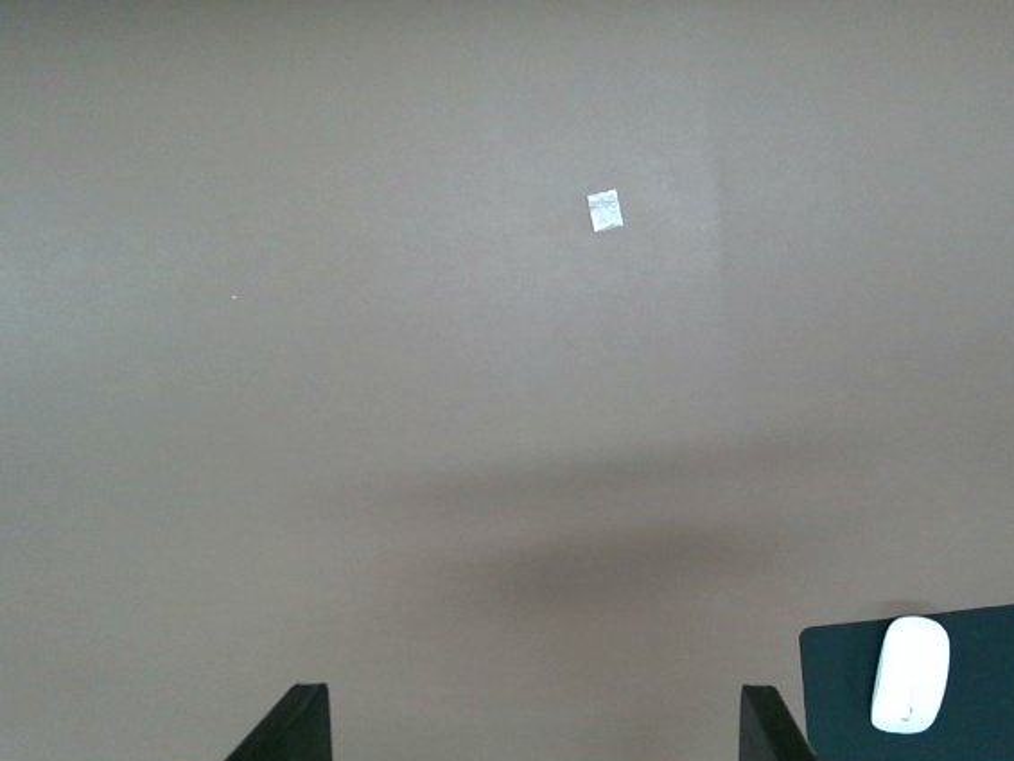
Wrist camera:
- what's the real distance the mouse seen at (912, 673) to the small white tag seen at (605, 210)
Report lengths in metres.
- 0.487 m
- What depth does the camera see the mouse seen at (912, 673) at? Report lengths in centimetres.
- 62.0 cm
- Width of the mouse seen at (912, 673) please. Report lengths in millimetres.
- 62 mm
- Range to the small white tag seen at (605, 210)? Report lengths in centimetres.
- 56.8 cm
